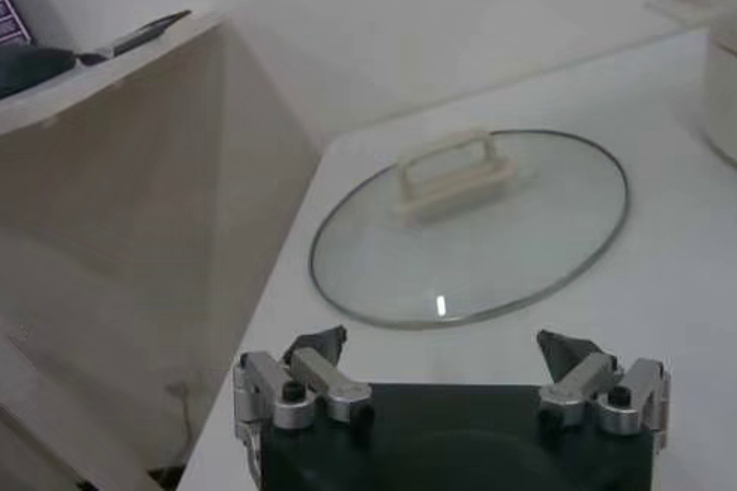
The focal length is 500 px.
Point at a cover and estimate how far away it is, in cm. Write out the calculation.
Pixel: (470, 231)
Edge pixels: (314, 282), (624, 171)
Span in pixels = √((624 − 314)² + (282 − 171)²) = 329 px
Real span ≈ 27.4 cm
Distance = focal length × real span ÷ span in pixels = 500 × 27.4 ÷ 329 = 41.6 cm
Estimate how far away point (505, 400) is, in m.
0.15
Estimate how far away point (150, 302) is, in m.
0.90
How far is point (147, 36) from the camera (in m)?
0.47
